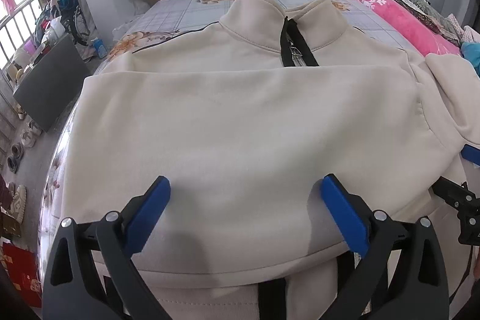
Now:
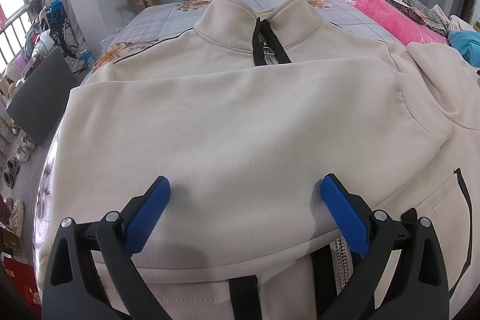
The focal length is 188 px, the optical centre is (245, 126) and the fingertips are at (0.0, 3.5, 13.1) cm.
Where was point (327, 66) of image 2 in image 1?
[356, 73]
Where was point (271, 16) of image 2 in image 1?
[298, 16]
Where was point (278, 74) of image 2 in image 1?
[307, 77]
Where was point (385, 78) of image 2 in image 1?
[408, 88]
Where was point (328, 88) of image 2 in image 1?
[357, 94]
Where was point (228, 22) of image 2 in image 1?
[256, 18]
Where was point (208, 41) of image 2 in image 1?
[234, 36]
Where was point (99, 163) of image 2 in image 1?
[117, 159]
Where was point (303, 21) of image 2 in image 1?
[329, 24]
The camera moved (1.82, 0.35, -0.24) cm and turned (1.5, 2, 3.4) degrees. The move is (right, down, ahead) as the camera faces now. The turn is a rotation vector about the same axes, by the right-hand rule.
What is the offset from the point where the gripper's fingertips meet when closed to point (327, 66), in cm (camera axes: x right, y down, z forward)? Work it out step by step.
Match in image 1: (356, 73)
Lens distortion: too large to triangulate
Depth ≈ 15.8 cm
Right of the camera ≈ 7.7 cm
Down from the camera ≈ -5.6 cm
Offset = (right, down, depth) − fingertips = (7.7, -5.6, 15.8) − (0.0, 3.5, 13.1) = (7.7, -9.1, 2.7) cm
Between the fingers? no
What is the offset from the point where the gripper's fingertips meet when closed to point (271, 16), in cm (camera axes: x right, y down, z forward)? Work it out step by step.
Match in image 1: (298, 16)
Lens distortion: too large to triangulate
Depth ≈ 21.1 cm
Right of the camera ≈ 3.3 cm
Down from the camera ≈ -14.2 cm
Offset = (right, down, depth) − fingertips = (3.3, -14.2, 21.1) − (0.0, 3.5, 13.1) = (3.3, -17.7, 8.0) cm
Between the fingers? no
